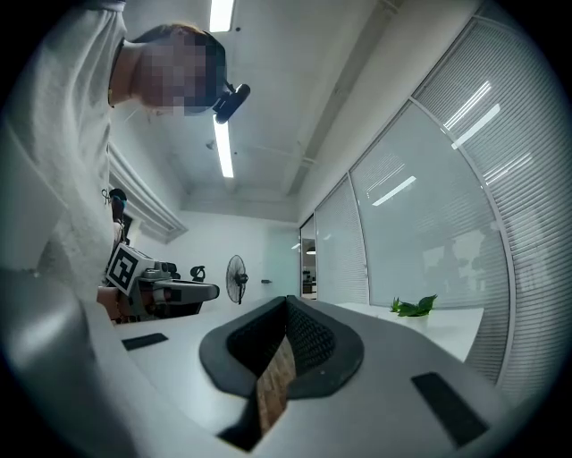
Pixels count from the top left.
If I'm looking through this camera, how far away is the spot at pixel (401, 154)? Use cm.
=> Estimated at 85.2 centimetres.
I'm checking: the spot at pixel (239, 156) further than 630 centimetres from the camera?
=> No.
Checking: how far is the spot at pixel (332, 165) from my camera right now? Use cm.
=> I'd say 202.6 centimetres.
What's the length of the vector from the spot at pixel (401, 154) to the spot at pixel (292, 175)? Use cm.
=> I get 241.2 centimetres.
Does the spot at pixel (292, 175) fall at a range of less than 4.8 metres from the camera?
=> Yes.
